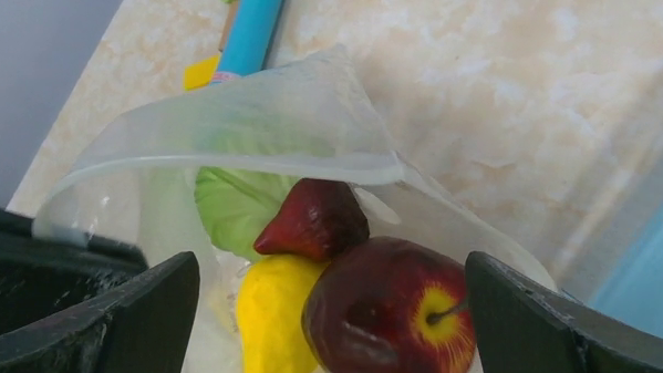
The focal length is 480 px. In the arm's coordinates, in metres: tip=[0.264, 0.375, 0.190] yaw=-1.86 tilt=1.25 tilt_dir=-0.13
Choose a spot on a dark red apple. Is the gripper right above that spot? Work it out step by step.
Dark red apple: pixel (387, 328)
Going straight down, the gripper lands at: (388, 286)
Gap right in the image ~ -0.001 m
Gap up in the image ~ -0.016 m
Image right, in the arm's axes = (cos(yaw), sin(yaw)) = (cos(-1.86), sin(-1.86)) = (-0.285, -0.958)
Image up, in the arm's axes = (-sin(yaw), cos(yaw)) = (0.958, -0.285)
Move = gap right * image right + gap up * image up = -0.001 * (-0.285, -0.958) + (-0.016) * (0.958, -0.285) = (-0.015, 0.006) m
Goal = tip + move = (0.264, 0.375) + (-0.015, 0.006) = (0.249, 0.381) m
Distance to move = sqrt((-0.015)**2 + 0.006**2) = 0.016 m
Lined up (within 0.02 m)? 0.016 < 0.02, so yes
